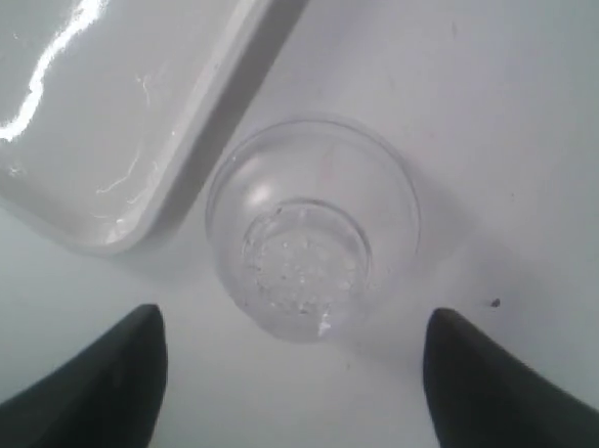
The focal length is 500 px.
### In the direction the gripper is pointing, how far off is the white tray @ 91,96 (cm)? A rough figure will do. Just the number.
12

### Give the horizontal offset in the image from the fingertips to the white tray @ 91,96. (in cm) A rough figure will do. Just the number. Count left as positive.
8

